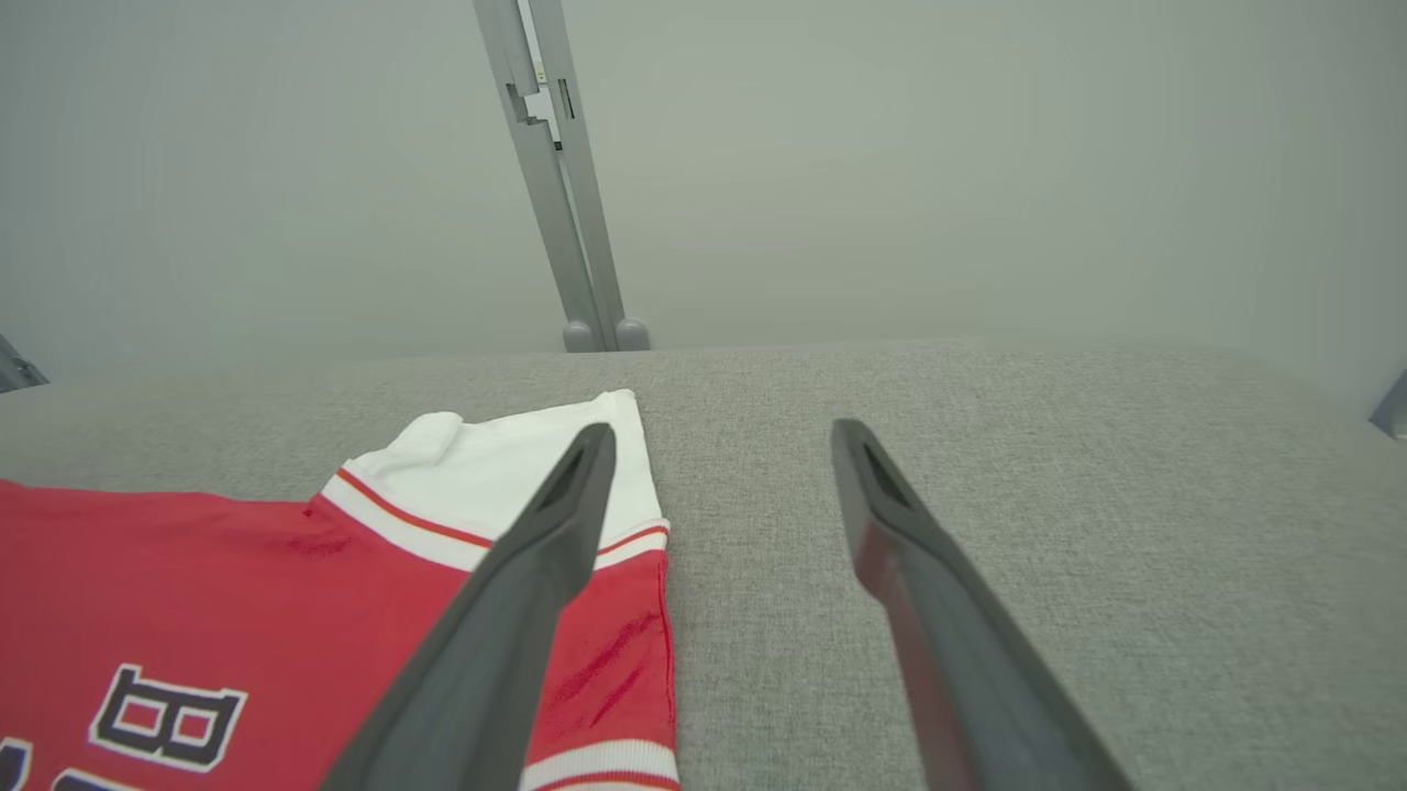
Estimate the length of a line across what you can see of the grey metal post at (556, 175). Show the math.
True size ~ 7.6 cm
Endpoints: (525, 184), (592, 166)
Size in pixels = sqrt((592 - 525)**2 + (184 - 166)**2) = 69 px
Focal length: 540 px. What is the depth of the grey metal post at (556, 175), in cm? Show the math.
Distance from the camera = focal length * true size / size in pixels = 540 * 7.6 / 69 = 59.5 cm
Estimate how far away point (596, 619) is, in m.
0.182
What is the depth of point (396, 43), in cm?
51.1
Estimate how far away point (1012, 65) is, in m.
0.467
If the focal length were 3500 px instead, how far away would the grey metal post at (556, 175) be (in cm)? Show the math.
Distance from the camera = focal length * true size / size in pixels = 3500 * 7.6 / 69 = 385.5 cm
